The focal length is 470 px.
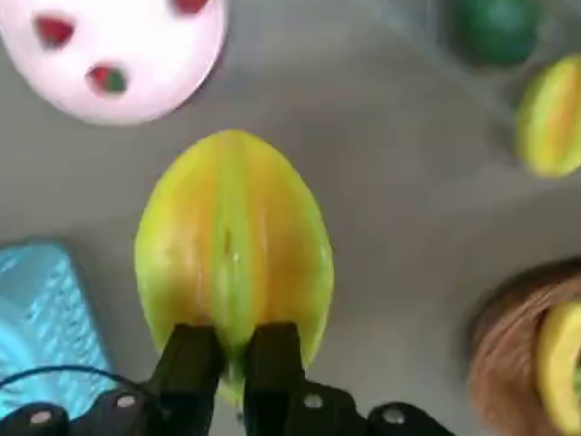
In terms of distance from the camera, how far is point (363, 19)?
43.5 centimetres

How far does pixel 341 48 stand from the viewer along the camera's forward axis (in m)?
0.44

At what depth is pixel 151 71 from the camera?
42.7 cm

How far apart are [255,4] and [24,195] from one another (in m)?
0.31

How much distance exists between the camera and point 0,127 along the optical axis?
1.449ft

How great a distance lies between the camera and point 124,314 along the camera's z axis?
1.768ft

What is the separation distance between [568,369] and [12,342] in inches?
22.64

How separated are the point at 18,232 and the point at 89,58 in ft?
0.69

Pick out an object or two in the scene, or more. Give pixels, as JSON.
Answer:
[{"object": "ridged yellow star fruit", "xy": [235, 231]}]

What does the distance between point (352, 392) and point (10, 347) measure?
0.42 metres

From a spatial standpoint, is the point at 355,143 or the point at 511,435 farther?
the point at 511,435

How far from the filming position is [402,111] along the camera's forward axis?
0.47m

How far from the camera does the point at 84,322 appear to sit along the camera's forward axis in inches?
19.99

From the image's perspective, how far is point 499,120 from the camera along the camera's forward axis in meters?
0.49

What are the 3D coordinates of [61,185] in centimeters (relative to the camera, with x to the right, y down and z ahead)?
(-23.9, -3.4, 47.1)

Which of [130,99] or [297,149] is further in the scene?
[297,149]

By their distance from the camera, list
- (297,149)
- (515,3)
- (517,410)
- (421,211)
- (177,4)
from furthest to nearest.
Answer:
(517,410)
(421,211)
(297,149)
(177,4)
(515,3)

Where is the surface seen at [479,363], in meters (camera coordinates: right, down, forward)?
(0.209, 0.161, 0.530)
